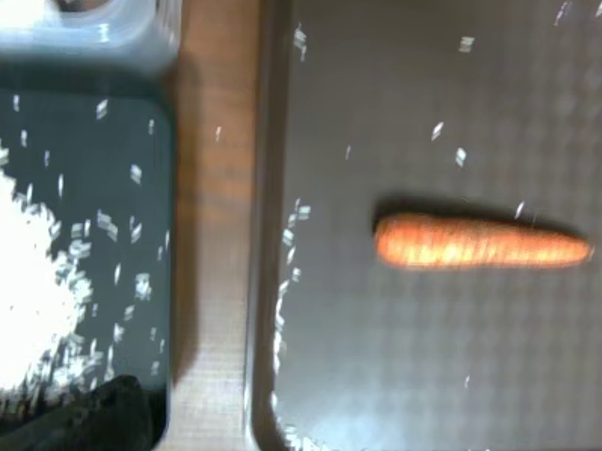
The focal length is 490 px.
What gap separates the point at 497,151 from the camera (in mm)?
272

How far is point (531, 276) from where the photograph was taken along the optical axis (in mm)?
278

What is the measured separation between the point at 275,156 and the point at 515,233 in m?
0.144

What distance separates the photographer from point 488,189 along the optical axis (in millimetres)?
274

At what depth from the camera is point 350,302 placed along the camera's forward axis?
0.277m

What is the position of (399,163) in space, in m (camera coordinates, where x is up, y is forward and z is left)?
(0.035, 0.272, -0.056)

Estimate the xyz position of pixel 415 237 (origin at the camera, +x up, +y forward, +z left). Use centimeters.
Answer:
(-0.7, 25.9, -6.2)

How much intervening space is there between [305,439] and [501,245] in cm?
15.9

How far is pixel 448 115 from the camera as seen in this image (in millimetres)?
270

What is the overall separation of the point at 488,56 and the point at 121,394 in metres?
0.257

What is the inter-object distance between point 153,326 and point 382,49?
195 mm

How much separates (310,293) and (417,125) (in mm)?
112

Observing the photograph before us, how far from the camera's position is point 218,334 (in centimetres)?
27.9

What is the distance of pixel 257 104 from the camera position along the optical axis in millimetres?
269

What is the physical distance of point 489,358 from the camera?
281mm

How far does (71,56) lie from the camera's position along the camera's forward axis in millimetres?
250

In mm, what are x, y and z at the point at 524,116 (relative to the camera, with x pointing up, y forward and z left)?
(64, 271, -130)

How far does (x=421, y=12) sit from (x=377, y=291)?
15.9 cm
